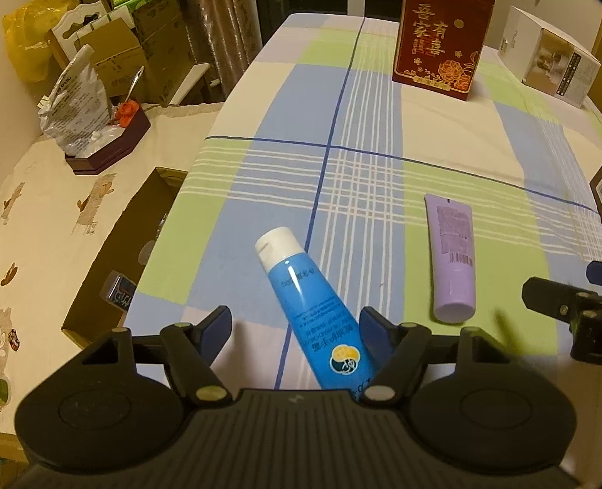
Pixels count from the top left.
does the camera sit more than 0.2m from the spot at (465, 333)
No

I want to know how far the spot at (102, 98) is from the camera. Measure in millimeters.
692mm

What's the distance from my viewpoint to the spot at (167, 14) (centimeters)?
76cm

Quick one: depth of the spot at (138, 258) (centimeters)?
47cm

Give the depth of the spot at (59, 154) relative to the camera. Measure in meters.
0.79m

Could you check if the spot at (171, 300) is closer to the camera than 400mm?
Yes

